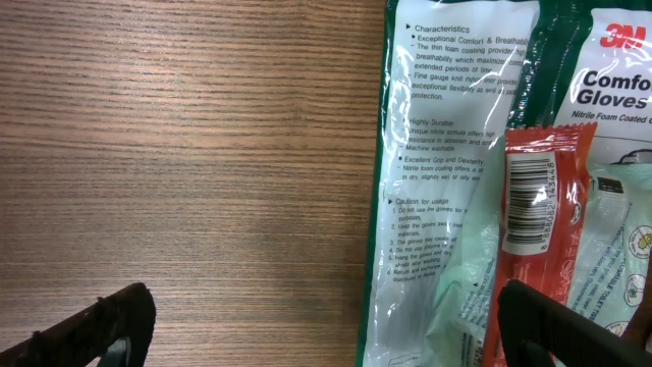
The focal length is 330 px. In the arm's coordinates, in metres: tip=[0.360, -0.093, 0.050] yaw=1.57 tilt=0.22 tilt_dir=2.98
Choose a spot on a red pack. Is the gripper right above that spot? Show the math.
Red pack: at (546, 152)
Going straight down, the gripper lands at: (321, 226)
Error right in the image ≈ 0.068 m
Error up in the image ≈ 0.042 m
Image right, in the arm's axes = (cos(yaw), sin(yaw)) = (cos(1.57), sin(1.57)) = (0.001, 1.000)
Image up, in the arm's axes = (-sin(yaw), cos(yaw)) = (-1.000, 0.001)
Move = error right × image right + error up × image up = 0.068 × (0.001, 1.000) + 0.042 × (-1.000, 0.001) = (-0.042, 0.068) m
New position = tip + move = (0.360, -0.093) + (-0.042, 0.068) = (0.318, -0.025) m
Length of the move = √((-0.042)² + 0.068²) = 0.080 m
Lined up (within 0.02 m)? 0.080 ≥ 0.02, so no
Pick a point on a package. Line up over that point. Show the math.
Package: at (453, 56)
Going straight down, the gripper lands at: (321, 226)
Error right in the image ≈ 0.050 m
Error up in the image ≈ 0.073 m
Image right, in the arm's axes = (cos(yaw), sin(yaw)) = (cos(1.57), sin(1.57)) = (0.001, 1.000)
Image up, in the arm's axes = (-sin(yaw), cos(yaw)) = (-1.000, 0.001)
Move = error right × image right + error up × image up = 0.050 × (0.001, 1.000) + 0.073 × (-1.000, 0.001) = (-0.073, 0.050) m
New position = tip + move = (0.360, -0.093) + (-0.073, 0.050) = (0.287, -0.043) m
Length of the move = √((-0.073)² + 0.050²) = 0.088 m
Lined up already (within 0.02 m)? 0.088 ≥ 0.02, so no
